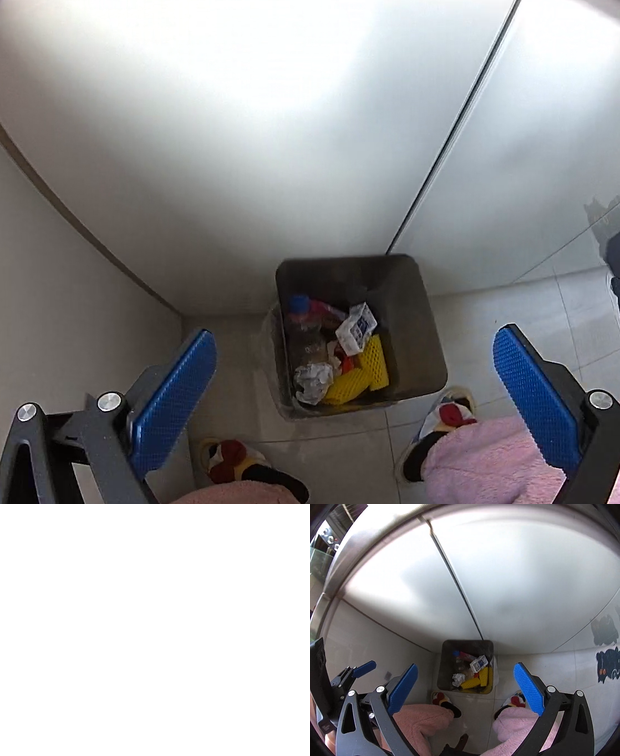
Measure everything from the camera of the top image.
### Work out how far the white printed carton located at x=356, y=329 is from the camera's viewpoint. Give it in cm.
about 53.7 cm

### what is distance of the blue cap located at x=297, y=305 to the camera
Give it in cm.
about 48.4 cm

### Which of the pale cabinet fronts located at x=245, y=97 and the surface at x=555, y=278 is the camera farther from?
the surface at x=555, y=278

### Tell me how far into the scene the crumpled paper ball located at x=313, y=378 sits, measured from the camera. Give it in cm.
about 47.4 cm

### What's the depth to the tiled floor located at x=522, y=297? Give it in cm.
about 77.8 cm

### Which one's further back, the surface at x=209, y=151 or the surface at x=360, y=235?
the surface at x=360, y=235

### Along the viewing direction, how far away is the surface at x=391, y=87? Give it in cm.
about 20.0 cm

